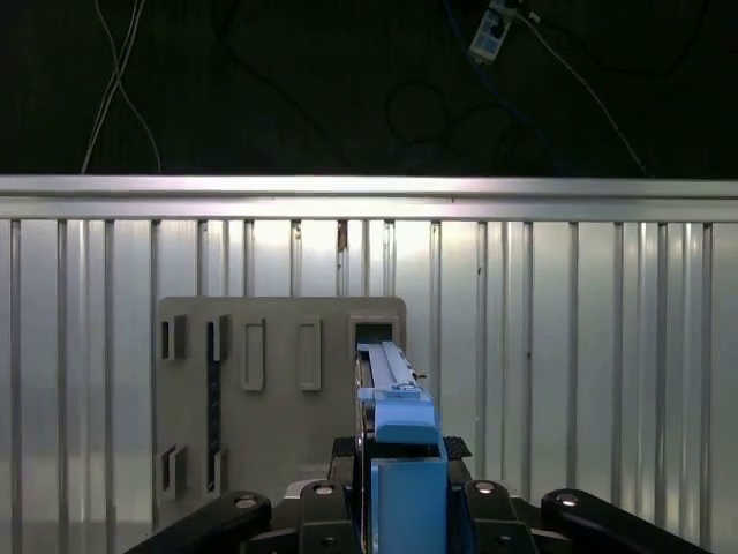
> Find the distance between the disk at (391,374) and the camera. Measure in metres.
0.181 m or so.
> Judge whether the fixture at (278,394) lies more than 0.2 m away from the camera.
yes
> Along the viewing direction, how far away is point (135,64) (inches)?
48.3 in.
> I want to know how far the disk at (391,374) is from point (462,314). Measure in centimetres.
About 22.6 cm.
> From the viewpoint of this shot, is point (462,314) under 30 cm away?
no
